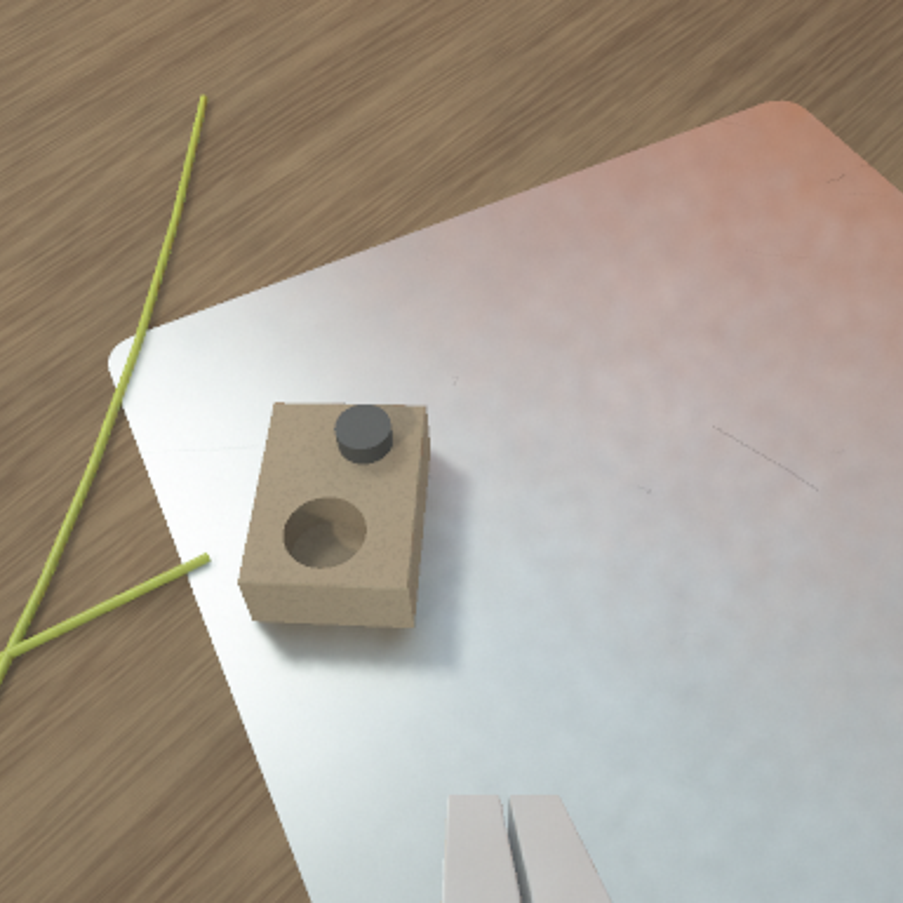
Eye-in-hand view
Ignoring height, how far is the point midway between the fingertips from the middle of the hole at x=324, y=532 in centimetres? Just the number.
13.8
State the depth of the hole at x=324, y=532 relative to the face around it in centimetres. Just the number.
1.3
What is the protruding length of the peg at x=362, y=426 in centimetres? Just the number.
0.8
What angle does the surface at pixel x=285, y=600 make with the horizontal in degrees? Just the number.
90
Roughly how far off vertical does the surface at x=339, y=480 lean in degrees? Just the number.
90
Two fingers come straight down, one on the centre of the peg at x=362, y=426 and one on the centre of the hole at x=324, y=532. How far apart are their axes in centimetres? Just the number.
3.3
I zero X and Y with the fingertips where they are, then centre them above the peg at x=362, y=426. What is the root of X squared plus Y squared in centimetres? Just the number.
16.5
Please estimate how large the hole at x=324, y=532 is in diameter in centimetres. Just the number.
2.4
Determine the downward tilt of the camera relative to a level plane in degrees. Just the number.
54
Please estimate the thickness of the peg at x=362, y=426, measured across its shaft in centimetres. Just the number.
1.7
